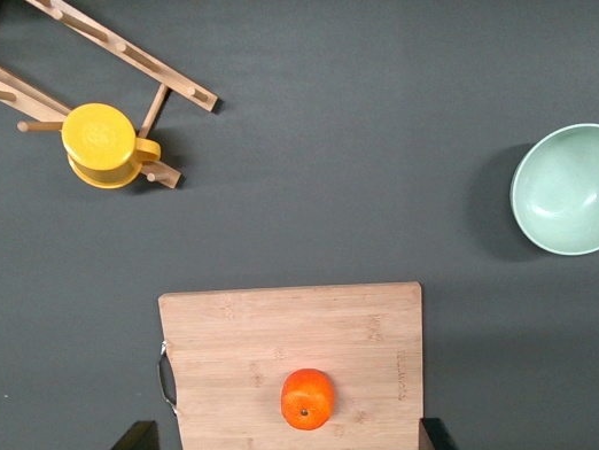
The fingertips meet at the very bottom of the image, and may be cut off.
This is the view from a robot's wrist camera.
distance from fingertips to the yellow cup at (x=104, y=149)? Tell me briefly.
Answer: Roughly 387 millimetres.
After a 1000 millimetres push forward along its pointing axis, is the end effector still shy of the wooden cutting board at (x=235, y=343)? Write 1 for yes and 0 for no.
Answer: 0
For alignment with the wooden cutting board at (x=235, y=343), would you move the gripper left or right? Answer in a sentence.
Answer: I'd say left.
how much further does the gripper need to advance to be level with the orange at (x=309, y=395)
Tell me briefly.
Answer: Looks like 353 millimetres.
